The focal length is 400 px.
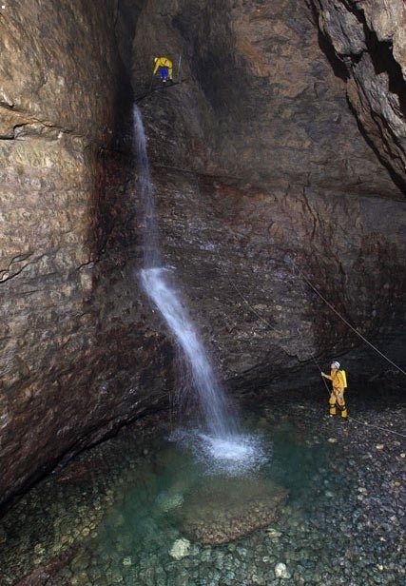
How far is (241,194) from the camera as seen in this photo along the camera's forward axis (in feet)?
36.9

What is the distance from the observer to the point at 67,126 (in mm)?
6957

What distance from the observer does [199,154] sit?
10.9m

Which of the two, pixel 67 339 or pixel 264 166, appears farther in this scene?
pixel 264 166

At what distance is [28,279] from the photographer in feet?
21.9

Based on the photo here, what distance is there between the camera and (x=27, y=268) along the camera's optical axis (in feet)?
21.7

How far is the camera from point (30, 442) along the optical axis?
285 inches

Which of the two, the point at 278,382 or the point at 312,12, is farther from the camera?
the point at 278,382

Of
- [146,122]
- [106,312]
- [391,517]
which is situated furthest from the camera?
[146,122]

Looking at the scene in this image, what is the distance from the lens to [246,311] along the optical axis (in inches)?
424

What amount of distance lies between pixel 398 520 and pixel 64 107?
9181mm

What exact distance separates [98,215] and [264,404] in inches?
258

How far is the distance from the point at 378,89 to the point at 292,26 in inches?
119

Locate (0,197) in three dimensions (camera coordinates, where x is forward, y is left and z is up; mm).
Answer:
(6062, 3084, 1455)

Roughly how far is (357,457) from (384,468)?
0.55 metres

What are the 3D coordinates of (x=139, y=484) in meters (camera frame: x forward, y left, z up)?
(8.04, 1.29, -3.87)

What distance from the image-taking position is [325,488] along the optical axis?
305 inches

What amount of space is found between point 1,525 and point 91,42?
924cm

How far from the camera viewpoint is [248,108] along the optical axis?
1039 centimetres

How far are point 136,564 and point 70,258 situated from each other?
528 cm

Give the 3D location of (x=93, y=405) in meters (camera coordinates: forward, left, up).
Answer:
(8.48, 2.33, -2.40)

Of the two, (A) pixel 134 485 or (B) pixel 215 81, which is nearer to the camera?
(A) pixel 134 485

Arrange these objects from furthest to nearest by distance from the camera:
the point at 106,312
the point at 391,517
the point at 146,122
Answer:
the point at 146,122, the point at 106,312, the point at 391,517
